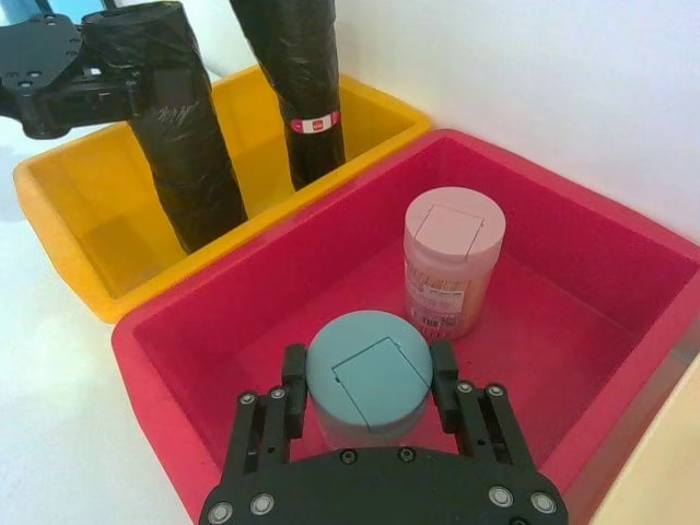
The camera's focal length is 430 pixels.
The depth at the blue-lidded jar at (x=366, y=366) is 16 centimeters.
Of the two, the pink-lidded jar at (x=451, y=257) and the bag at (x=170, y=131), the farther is the bag.
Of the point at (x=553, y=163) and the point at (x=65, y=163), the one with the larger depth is the point at (x=65, y=163).
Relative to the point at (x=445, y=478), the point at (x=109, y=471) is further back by 14 centimeters.
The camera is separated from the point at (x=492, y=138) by 28 centimeters.
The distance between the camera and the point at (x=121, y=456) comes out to 23 centimeters.
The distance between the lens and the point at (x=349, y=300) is 28 centimeters.
